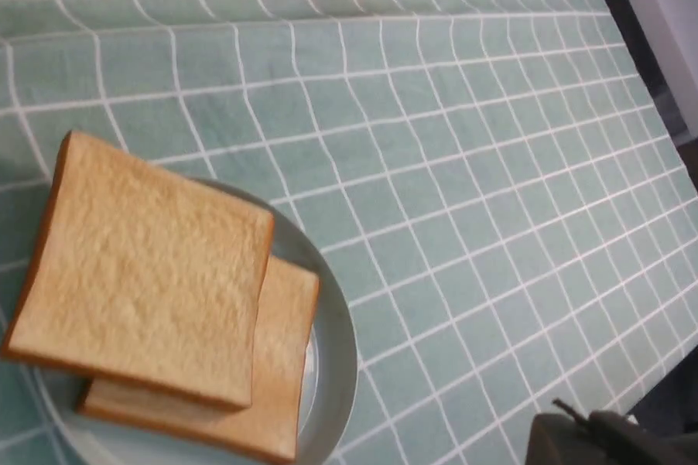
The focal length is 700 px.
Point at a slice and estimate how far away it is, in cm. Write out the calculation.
Position in the image: (135, 316)
Edges: (37, 243), (257, 309)
Size in the image = sqrt((257 - 37)^2 + (309 - 243)^2) = 230 px
Physical size ≈ 11.2 cm
Depth = focal length * physical size / size in the image = 700 * 11.2 / 230 = 34.1 cm
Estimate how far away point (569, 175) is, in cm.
71.5
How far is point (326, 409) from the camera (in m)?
0.405
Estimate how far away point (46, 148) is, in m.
0.372
